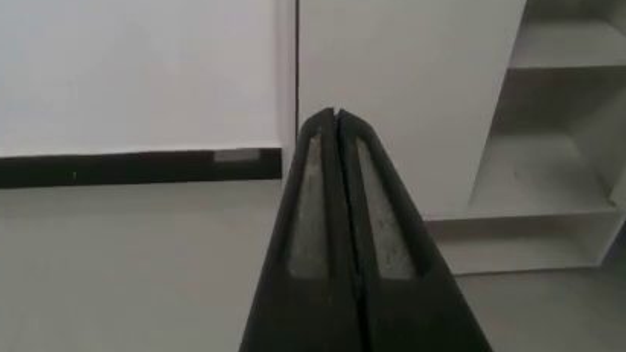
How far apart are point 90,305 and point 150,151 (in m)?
0.244

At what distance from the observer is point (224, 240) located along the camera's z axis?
0.732 m

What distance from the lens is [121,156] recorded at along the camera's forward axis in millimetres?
763

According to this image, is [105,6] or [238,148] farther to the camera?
[238,148]

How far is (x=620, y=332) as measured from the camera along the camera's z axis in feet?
2.217

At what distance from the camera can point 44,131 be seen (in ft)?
2.395

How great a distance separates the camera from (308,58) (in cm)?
46.4

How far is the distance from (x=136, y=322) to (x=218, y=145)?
0.288 metres

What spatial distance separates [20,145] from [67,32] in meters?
0.208

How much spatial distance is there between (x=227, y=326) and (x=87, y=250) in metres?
0.243

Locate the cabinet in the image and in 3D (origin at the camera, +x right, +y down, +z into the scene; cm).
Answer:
(419, 20), at (9.8, -14.6, 45.6)

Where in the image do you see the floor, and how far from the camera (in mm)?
(38, 279), 671 mm

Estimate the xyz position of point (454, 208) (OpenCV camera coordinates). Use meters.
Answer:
(0.175, 0.039, 0.624)

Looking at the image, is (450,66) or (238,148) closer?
(450,66)

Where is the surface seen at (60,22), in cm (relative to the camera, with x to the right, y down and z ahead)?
(-34.4, -20.8, 63.9)

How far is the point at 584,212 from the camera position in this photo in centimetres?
66.6

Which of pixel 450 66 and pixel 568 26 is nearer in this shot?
pixel 450 66

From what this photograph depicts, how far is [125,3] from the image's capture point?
2.088ft

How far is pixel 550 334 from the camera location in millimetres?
669
